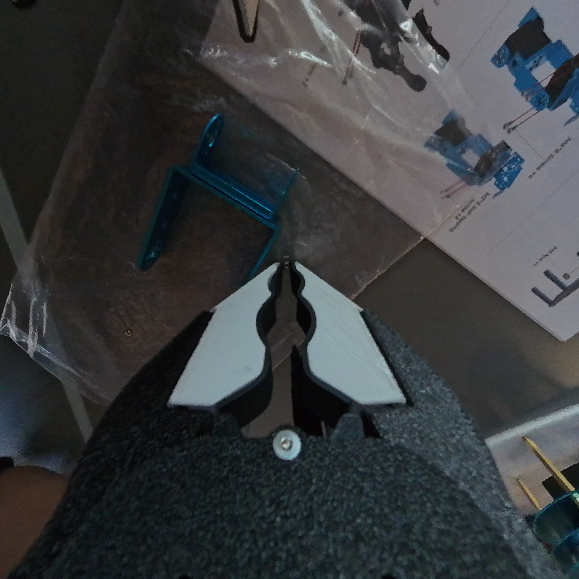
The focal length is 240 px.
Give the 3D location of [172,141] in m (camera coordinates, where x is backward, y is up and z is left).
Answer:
(-0.125, 0.076, 0.061)

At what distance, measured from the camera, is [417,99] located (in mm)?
116

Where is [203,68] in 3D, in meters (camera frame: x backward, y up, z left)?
(-0.112, 0.102, 0.040)

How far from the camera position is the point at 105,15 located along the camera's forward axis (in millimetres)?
105

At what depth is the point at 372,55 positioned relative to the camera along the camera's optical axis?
0.358 feet

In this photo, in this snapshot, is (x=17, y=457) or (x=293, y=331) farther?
(x=17, y=457)

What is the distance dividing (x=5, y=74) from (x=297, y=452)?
0.20 m

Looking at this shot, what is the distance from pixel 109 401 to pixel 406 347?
0.818 ft

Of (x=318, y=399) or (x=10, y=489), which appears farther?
(x=10, y=489)

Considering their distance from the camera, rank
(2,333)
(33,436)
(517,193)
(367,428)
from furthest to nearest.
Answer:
(33,436)
(2,333)
(517,193)
(367,428)

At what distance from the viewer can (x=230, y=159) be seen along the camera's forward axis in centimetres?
12.8

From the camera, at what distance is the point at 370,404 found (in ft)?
0.21

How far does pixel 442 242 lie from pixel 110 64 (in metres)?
0.19

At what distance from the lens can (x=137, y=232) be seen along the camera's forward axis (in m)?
0.15

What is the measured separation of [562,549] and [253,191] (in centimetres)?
33.0

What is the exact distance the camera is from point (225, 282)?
6.33 inches

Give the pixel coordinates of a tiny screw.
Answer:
(286,258)

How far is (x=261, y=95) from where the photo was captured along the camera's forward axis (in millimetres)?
116
